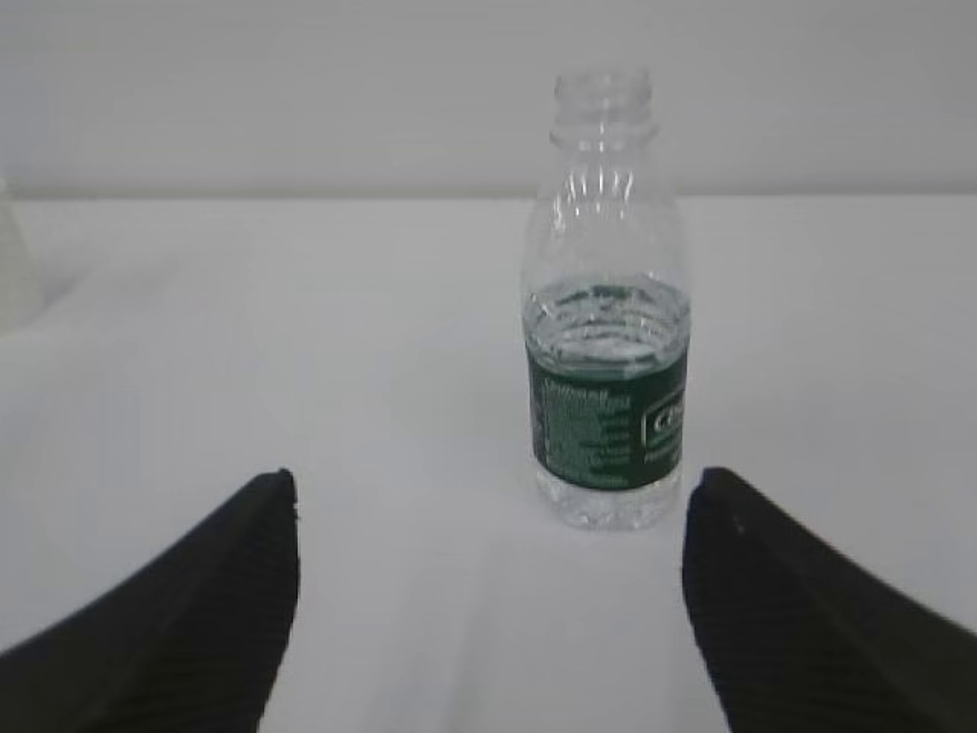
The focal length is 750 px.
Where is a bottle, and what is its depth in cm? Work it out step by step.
Pixel: (605, 289)
Endpoints: (522, 300), (689, 300)
Apparent size = 689 − 522 = 167 px
Physical size ≈ 5.8 cm
Depth = focal length × physical size / apparent size = 750 × 5.8 / 167 = 26.0 cm
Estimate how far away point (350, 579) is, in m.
0.290
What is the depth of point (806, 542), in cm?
9.1
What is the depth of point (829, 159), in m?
0.543
